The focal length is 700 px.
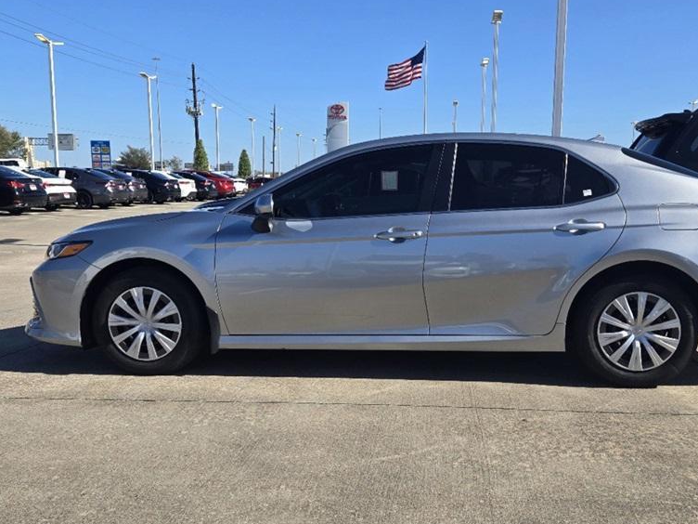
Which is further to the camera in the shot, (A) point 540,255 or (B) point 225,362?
(B) point 225,362

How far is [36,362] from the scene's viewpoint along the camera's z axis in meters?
5.18

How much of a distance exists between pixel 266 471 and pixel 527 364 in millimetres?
2436

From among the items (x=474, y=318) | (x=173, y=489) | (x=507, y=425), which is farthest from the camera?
(x=474, y=318)

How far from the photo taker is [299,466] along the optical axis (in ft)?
10.7

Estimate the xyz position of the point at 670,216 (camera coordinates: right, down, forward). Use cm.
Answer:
(203, -29, 430)

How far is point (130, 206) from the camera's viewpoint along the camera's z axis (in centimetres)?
3233

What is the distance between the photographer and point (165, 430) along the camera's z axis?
3.76 meters

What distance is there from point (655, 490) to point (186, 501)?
80.3 inches

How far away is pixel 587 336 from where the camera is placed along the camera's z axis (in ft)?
14.2

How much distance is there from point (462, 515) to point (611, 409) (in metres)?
1.63

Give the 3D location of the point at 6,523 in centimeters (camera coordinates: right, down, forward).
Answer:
(-136, 104, 279)

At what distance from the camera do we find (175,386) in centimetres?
455

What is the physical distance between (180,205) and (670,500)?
3207 centimetres

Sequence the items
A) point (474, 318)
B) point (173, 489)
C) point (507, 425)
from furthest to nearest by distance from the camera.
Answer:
1. point (474, 318)
2. point (507, 425)
3. point (173, 489)

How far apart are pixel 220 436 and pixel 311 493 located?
85cm

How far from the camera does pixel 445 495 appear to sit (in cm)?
294

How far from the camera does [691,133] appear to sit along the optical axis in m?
6.89

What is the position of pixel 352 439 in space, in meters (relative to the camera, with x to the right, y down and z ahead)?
(0.02, 0.93, 3.58)

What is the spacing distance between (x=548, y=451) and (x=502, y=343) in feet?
3.66

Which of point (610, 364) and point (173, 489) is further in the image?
point (610, 364)

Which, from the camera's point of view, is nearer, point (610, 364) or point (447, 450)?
point (447, 450)

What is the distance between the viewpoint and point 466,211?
4.46 meters
